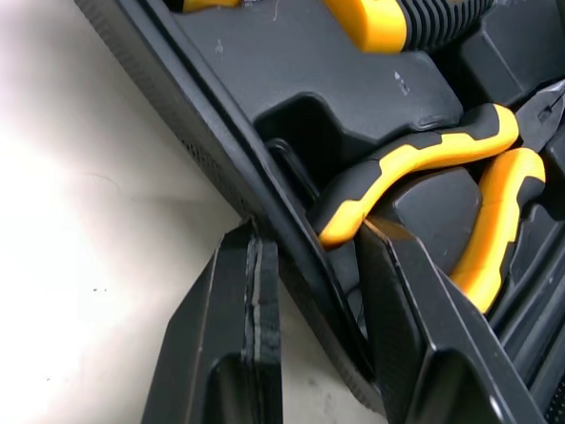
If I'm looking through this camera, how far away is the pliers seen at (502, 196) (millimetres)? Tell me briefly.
From where the picture was taken, the pliers seen at (502, 196) is about 115 millimetres away.
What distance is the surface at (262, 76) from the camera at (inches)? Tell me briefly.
The camera is separated from the surface at (262, 76) by 3.6 inches.
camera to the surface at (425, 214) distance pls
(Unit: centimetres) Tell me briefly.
Relative to the camera, the surface at (425, 214) sits at a depth of 10.4 centimetres.
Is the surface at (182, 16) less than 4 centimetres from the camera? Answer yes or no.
no
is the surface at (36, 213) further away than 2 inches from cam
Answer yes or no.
yes
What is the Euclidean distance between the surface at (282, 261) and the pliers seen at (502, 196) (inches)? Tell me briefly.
As the crow flies, the surface at (282, 261) to the pliers seen at (502, 196) is 3.0 inches.
